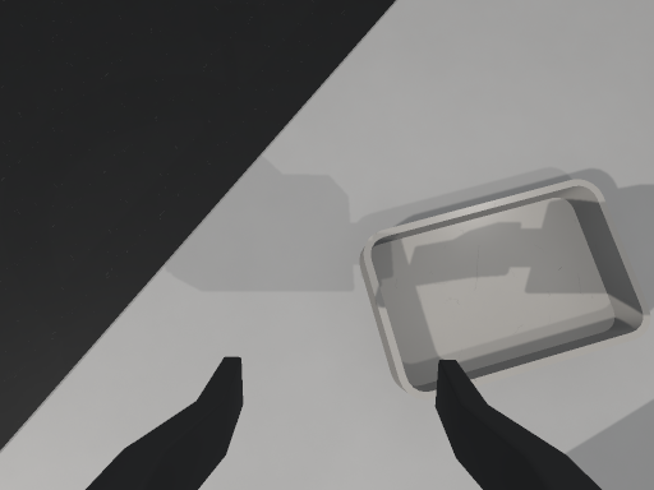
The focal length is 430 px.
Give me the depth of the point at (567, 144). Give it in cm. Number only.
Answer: 29.3
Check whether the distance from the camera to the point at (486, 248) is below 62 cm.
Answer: yes
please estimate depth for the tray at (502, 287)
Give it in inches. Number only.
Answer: 10.7
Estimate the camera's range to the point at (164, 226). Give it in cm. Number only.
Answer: 107.9
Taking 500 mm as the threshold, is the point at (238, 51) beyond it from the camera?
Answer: yes
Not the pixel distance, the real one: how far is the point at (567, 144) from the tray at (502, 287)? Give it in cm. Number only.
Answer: 11.2
